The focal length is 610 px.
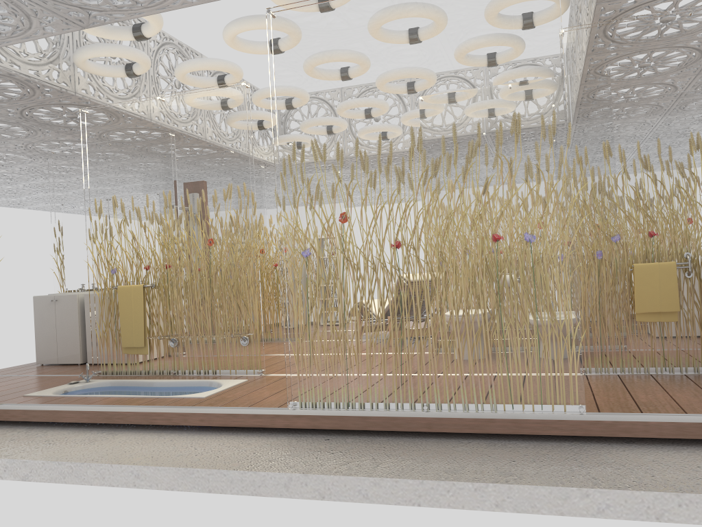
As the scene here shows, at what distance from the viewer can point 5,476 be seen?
376 centimetres

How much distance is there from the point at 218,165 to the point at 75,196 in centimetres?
299

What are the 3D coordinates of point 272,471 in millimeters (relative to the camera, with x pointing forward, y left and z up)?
(3231, 417, -1102)

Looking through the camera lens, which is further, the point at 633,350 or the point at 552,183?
the point at 633,350

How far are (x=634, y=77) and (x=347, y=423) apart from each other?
3.21 meters

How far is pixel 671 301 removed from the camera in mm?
4271

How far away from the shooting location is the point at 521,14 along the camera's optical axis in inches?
136

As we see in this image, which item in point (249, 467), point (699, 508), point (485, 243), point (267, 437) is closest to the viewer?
point (699, 508)

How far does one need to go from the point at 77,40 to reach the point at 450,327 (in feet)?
16.4

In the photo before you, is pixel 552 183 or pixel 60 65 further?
pixel 60 65

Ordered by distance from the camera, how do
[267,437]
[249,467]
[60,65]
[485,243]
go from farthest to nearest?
[60,65]
[267,437]
[485,243]
[249,467]

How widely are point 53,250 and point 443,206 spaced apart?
19.2 feet

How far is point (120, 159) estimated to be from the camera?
5794mm

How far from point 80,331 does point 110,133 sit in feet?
7.69

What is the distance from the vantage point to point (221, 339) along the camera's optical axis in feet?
18.0

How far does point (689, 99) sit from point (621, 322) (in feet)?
5.42

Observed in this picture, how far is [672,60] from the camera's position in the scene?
4352 millimetres

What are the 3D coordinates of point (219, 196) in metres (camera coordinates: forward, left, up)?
(5.47, 1.19, 0.60)

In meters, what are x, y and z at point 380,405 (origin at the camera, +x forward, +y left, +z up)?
(3.73, -0.18, -0.87)

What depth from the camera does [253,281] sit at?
5370 millimetres

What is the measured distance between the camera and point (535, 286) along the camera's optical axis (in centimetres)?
345

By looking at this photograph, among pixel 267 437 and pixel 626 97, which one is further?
pixel 626 97

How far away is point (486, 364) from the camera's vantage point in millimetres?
3533
